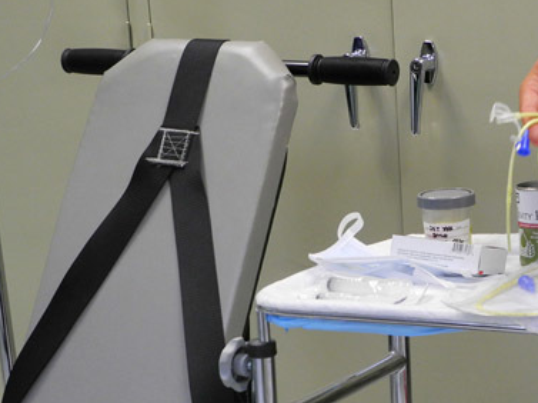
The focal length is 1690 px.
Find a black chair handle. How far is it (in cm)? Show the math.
Location: (294, 66)
Edges: (60, 57), (397, 72)
Size in pixels = √((397 - 60)² + (72 - 57)²) = 337 px
Physical size ≈ 45.9 cm
Distance = focal length · physical size / size in pixels = 1690 · 45.9 / 337 = 230.2 cm
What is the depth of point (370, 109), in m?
2.840
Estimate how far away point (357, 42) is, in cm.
274.9
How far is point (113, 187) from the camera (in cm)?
225.3
